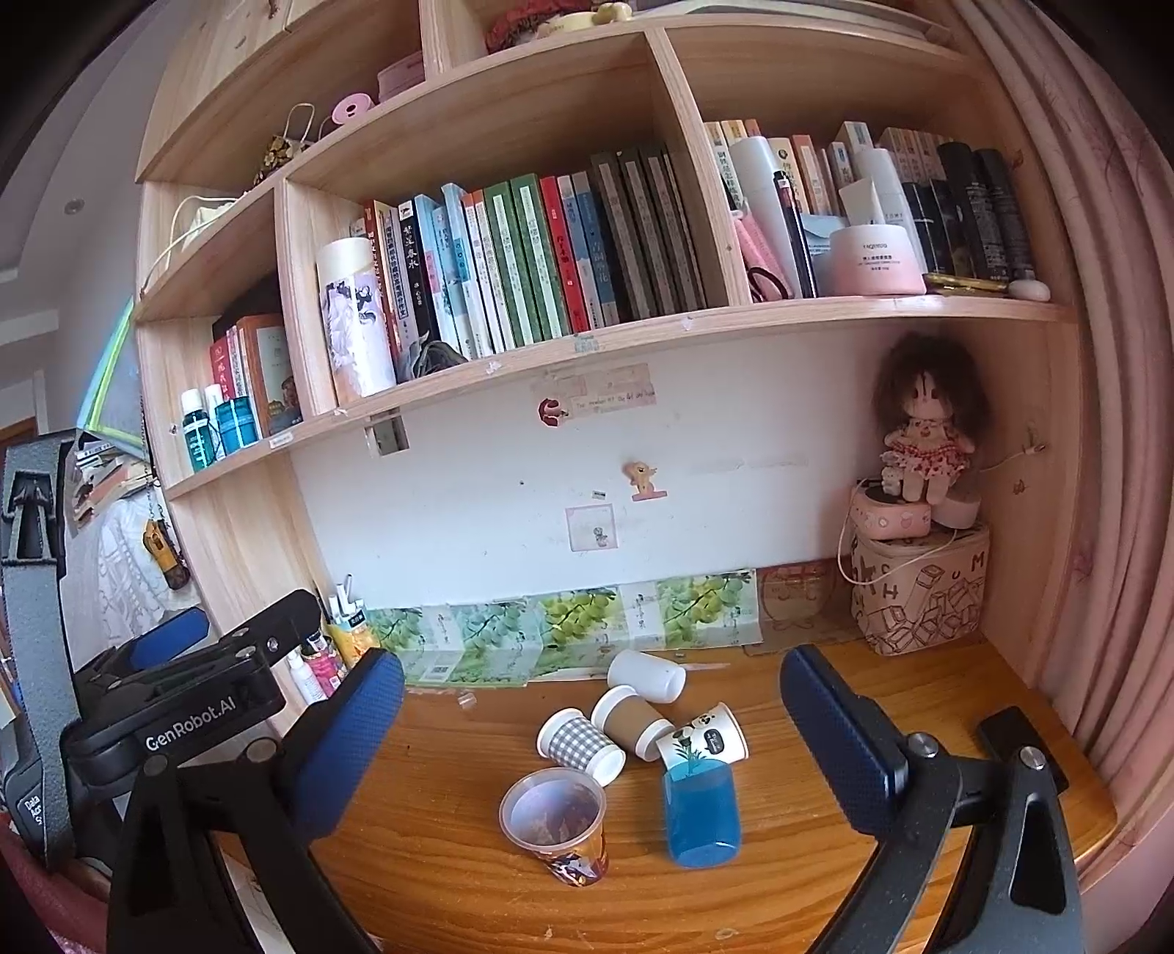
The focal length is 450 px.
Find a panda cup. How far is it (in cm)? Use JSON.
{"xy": [703, 737], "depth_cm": 42.4}
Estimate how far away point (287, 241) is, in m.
0.312
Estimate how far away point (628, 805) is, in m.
0.421
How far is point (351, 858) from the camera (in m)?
0.362
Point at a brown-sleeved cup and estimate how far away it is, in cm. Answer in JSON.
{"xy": [632, 721], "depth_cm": 47.9}
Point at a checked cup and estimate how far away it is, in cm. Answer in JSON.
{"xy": [580, 743], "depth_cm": 45.6}
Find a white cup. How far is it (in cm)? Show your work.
Pixel: (648, 675)
Edges: (610, 664), (683, 688)
Span in pixels = √((683 - 610)² + (688 - 664)²) = 77 px
Real span ≈ 10.3 cm
Distance = focal length · real span / span in pixels = 450 · 10.3 / 77 = 60.2 cm
